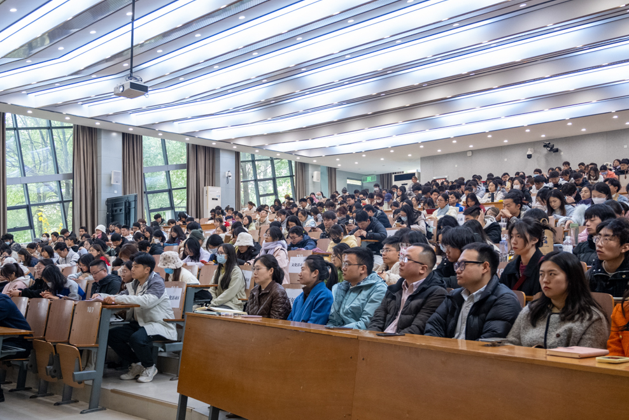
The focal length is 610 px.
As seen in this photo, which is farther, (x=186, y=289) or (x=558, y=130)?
(x=558, y=130)

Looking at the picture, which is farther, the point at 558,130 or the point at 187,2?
the point at 558,130

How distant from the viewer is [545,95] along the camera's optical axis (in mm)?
12773

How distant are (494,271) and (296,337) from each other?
3.15 feet

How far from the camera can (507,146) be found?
18352 mm

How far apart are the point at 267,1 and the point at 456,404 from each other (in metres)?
7.17

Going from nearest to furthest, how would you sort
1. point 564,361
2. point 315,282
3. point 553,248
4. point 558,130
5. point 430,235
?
point 564,361
point 315,282
point 553,248
point 430,235
point 558,130

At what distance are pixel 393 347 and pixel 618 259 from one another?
1.40 m

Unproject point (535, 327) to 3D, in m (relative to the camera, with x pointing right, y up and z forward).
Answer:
(0.88, -0.47, 2.51)

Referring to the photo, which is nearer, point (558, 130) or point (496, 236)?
point (496, 236)

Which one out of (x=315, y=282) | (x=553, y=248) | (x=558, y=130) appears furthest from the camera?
(x=558, y=130)

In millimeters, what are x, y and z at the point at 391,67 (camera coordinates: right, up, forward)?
(1354, 2514, 10848)

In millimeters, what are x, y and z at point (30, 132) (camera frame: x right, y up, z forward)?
(-7003, 1901, 14494)

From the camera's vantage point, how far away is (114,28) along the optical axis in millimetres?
8963

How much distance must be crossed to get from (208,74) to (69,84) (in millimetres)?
2953

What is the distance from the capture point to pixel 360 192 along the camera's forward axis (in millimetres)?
15792

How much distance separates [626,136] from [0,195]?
1544cm

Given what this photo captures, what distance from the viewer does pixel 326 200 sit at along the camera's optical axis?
584 inches

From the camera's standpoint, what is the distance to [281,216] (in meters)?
11.9

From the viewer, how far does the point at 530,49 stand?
10.3 m

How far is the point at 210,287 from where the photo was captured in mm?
5402

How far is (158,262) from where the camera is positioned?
669 centimetres

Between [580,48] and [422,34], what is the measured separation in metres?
2.67
